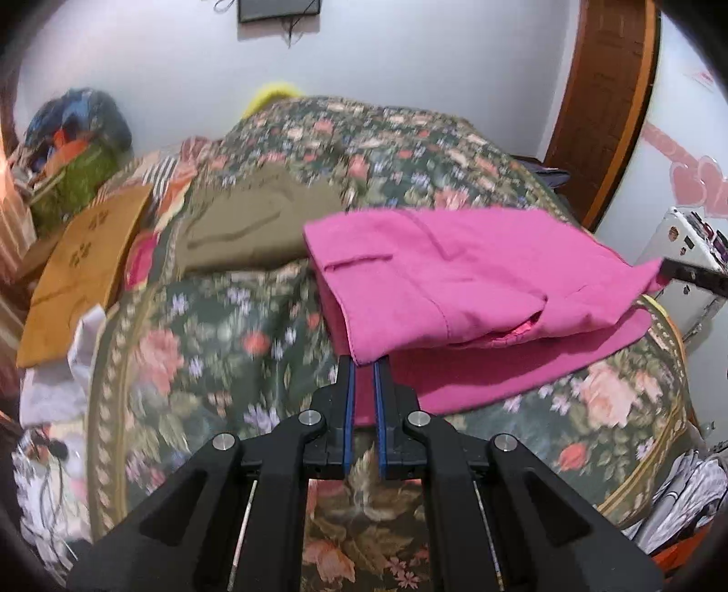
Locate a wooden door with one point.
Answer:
(605, 105)

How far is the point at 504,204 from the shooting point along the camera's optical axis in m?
0.398

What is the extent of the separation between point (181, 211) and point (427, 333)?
1.740 feet

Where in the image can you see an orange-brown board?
(82,273)

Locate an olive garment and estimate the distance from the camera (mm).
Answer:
[255, 228], 293 mm

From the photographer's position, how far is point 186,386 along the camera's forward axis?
176 mm

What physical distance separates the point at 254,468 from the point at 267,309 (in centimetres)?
18.4

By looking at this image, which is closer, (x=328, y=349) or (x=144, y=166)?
(x=328, y=349)

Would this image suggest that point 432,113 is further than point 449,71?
No

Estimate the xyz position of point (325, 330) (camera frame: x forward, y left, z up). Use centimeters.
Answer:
(22.9, 3.3, -3.0)

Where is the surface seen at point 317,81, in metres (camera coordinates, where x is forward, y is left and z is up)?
(1.165, 0.256, 1.129)

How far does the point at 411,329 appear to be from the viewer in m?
0.126

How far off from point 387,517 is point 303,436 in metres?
0.101

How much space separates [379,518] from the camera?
11.8 centimetres

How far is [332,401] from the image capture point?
3.35 inches

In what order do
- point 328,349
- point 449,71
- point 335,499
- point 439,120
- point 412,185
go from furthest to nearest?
point 449,71, point 439,120, point 412,185, point 328,349, point 335,499

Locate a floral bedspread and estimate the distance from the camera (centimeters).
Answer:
[219,337], 20.6 centimeters

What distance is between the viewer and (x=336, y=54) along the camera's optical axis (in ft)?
3.498

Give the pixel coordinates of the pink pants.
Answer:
(455, 278)

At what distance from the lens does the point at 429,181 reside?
1.296 feet

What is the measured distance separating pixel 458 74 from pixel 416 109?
1.140 meters

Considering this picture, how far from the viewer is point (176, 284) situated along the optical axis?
0.243 m
